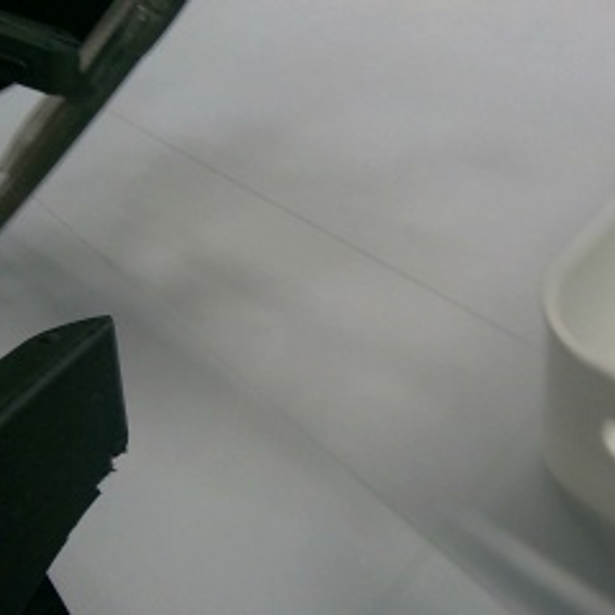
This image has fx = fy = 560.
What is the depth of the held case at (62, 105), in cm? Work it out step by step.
Physical span ≈ 2.1 cm
Edges: (49, 95), (85, 124)
Apparent span = √((85 - 49)² + (124 - 95)²) = 46 px
Depth = focal length × physical span / apparent span = 560 × 2.1 / 46 = 25.6 cm
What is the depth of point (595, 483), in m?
0.18
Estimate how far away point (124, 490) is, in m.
0.24
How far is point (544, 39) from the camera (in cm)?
39.8
